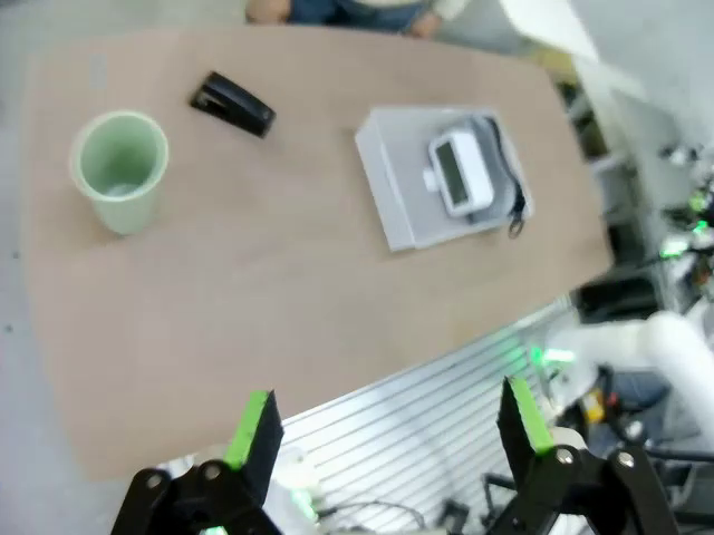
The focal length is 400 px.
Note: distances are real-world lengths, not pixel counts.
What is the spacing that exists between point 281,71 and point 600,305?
94.97 inches

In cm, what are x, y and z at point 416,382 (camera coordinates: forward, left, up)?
(78.1, -10.2, -19.0)

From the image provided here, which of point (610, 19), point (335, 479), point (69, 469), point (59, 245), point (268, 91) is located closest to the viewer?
point (59, 245)

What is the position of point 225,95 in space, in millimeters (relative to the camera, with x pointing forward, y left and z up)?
(459, 180, 248)

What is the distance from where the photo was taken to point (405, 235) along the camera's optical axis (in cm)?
57.4

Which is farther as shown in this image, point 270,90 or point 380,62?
point 380,62

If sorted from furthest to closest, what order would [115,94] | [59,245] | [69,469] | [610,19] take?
[610,19] → [69,469] → [115,94] → [59,245]

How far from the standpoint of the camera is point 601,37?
243.1cm

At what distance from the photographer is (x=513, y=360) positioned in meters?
0.92

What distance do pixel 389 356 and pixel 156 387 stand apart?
0.33 meters

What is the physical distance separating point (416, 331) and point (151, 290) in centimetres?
38.9

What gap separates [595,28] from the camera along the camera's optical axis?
7.910 ft

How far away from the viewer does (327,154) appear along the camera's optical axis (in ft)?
1.92

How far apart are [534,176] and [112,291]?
84.6 cm

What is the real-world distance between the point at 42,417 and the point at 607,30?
13.448 feet

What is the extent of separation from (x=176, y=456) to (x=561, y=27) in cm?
171.5

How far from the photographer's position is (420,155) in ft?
2.21

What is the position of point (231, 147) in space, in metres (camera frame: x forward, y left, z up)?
(0.514, 0.185, 0.193)

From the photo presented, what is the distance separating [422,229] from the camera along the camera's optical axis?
650mm

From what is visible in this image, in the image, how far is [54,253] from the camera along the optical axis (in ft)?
1.26

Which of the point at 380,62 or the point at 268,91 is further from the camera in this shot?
the point at 380,62

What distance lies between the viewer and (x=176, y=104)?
1.571 feet

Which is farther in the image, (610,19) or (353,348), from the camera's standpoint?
(610,19)
